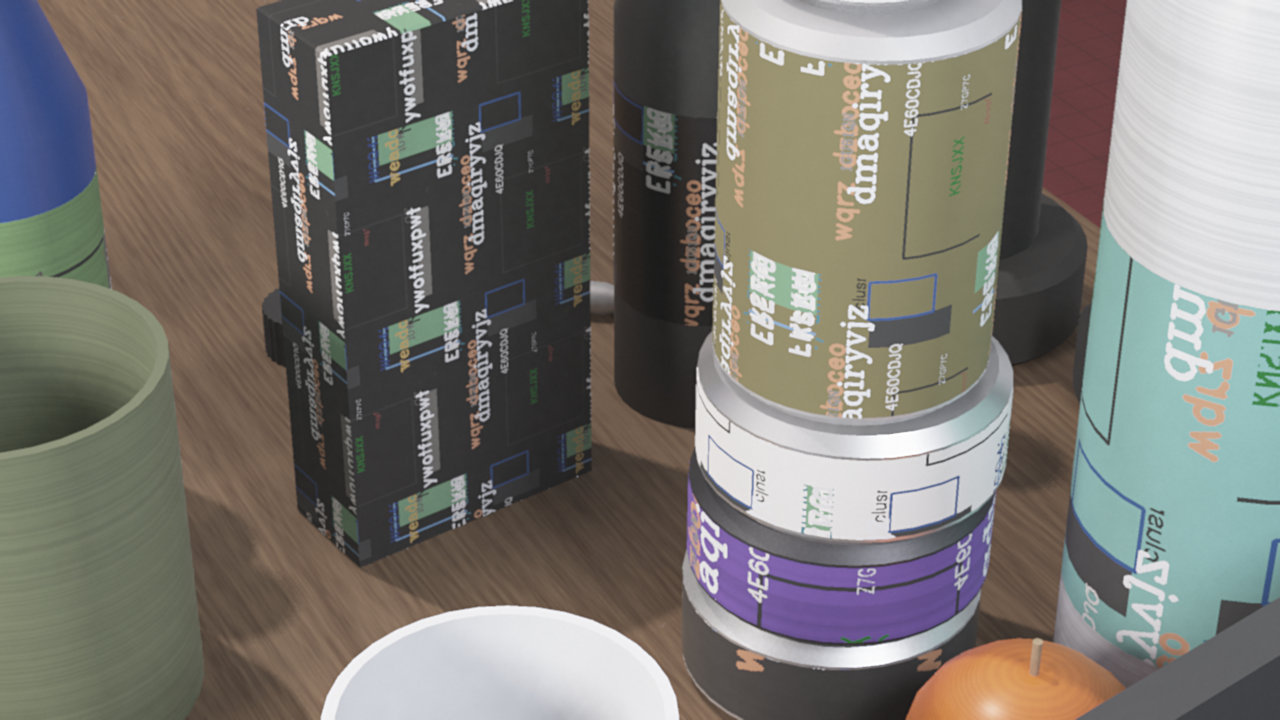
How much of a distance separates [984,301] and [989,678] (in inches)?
3.78

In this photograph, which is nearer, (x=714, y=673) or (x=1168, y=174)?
(x=1168, y=174)

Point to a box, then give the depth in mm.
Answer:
(430,257), 748 mm

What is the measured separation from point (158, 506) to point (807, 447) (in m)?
0.17

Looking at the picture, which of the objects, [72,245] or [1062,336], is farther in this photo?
[1062,336]

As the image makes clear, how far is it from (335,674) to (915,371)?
201 millimetres

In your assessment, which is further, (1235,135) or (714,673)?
(714,673)

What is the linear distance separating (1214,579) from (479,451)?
23.8cm

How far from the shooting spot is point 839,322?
0.65 m

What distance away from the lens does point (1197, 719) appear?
554 mm

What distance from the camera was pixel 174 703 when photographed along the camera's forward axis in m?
0.72

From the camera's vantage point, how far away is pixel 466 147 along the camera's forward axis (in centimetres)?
73.8

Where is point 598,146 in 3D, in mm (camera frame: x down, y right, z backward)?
(-84, -16, -1019)

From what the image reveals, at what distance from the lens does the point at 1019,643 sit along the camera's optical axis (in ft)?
2.19

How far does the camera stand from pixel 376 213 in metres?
0.73

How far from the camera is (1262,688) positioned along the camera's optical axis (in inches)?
22.32

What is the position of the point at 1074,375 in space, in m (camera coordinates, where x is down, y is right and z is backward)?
(0.005, 0.144, -0.859)

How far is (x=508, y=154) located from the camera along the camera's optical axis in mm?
749
